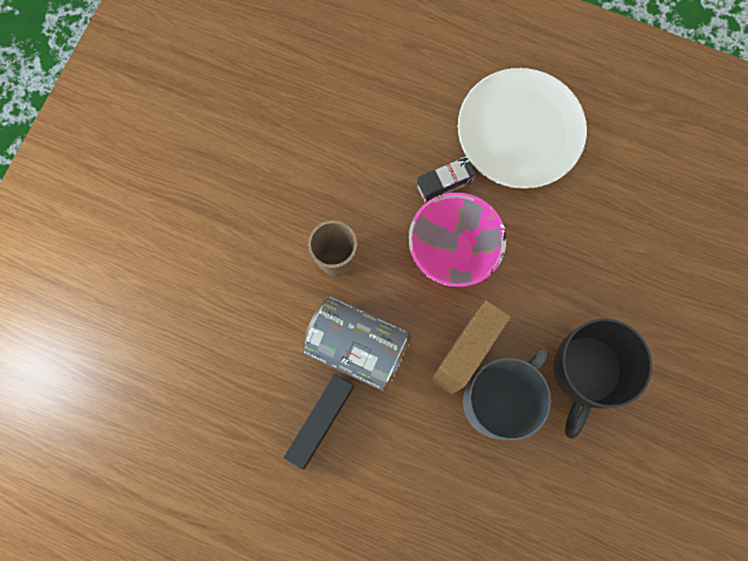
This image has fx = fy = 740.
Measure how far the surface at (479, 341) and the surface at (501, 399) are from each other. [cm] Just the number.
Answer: 15.3
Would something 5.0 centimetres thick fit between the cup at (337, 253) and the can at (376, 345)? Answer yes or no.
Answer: no
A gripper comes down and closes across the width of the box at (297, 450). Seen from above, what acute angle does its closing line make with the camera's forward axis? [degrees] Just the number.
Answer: 59
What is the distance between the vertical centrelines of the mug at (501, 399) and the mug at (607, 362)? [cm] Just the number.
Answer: 11.4
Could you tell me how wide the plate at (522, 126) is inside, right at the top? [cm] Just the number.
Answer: 15.9
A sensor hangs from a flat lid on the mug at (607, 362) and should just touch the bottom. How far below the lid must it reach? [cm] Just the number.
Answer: 7.7
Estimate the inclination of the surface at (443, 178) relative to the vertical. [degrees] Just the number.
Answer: 90
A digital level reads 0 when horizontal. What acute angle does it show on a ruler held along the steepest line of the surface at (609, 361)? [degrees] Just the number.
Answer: 1
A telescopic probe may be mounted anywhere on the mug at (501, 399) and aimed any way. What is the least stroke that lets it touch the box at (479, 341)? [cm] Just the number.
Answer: 0.7
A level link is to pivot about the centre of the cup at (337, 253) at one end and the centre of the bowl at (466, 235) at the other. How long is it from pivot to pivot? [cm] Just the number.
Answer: 14.4
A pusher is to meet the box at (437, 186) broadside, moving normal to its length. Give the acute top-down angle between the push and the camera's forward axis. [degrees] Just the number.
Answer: 24
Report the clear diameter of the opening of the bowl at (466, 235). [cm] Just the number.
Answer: 10.7
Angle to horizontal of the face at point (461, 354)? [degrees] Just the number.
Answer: 0
